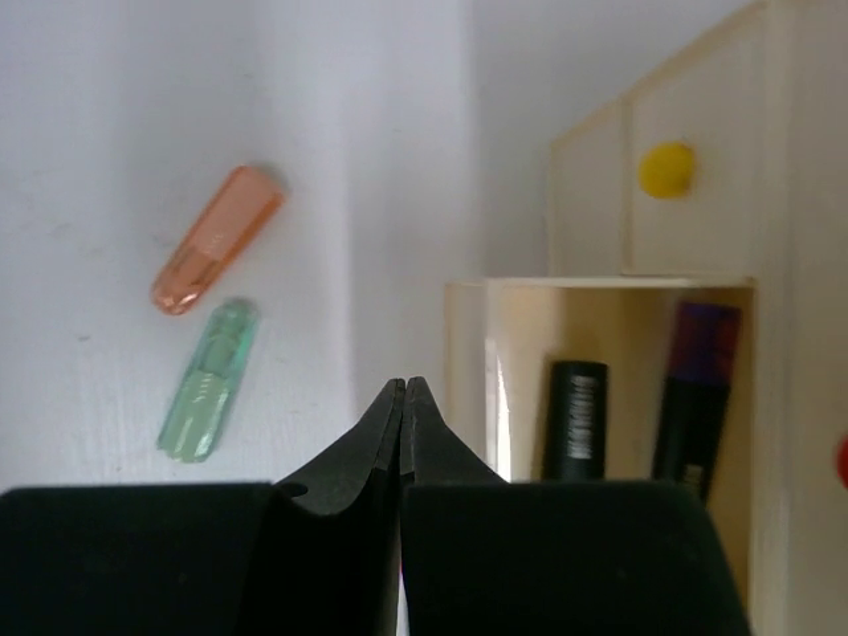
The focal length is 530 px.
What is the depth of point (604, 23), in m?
0.292
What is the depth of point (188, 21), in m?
0.260
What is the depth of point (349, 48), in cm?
27.3
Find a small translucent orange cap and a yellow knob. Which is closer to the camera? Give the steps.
Small translucent orange cap: at (248, 198), depth ≈ 26.1 cm
Yellow knob: at (667, 166), depth ≈ 17.7 cm
Comparison: 17.7 < 26.1
Closer: yellow knob
